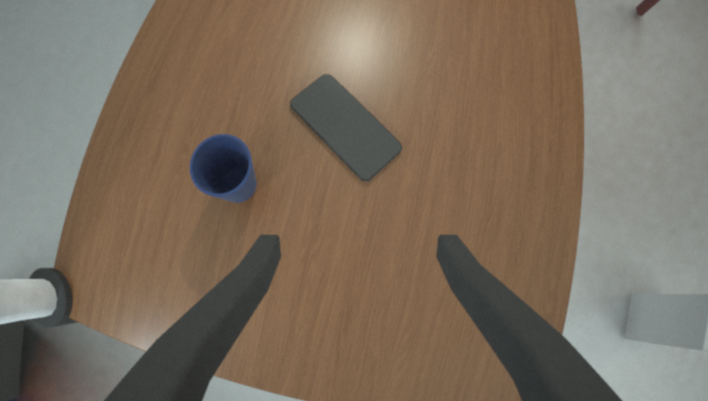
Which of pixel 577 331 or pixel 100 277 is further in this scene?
pixel 577 331

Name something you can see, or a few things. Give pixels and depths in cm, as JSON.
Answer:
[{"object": "cup", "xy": [224, 168], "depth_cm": 46.3}, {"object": "phone", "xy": [346, 126], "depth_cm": 49.8}]

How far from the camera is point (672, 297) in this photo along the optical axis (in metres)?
1.160

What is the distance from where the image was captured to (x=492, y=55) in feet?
1.816

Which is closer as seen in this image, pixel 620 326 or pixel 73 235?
pixel 73 235

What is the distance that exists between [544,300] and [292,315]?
359 mm

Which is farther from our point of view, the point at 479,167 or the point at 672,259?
the point at 672,259

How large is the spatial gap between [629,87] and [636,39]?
0.462 metres

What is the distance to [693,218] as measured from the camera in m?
1.562

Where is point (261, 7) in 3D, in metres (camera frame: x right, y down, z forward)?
(-0.147, -0.310, 0.534)

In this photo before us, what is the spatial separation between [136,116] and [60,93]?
147.3 cm

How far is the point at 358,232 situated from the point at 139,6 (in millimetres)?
1796

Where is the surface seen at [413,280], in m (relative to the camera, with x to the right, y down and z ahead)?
(0.078, 0.104, 0.476)

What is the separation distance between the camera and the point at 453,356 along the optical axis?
0.461m

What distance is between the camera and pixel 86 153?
46.6 centimetres

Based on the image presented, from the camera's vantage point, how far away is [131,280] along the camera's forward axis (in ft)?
1.446

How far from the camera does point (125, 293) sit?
43.6 centimetres

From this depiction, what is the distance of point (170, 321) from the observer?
437mm
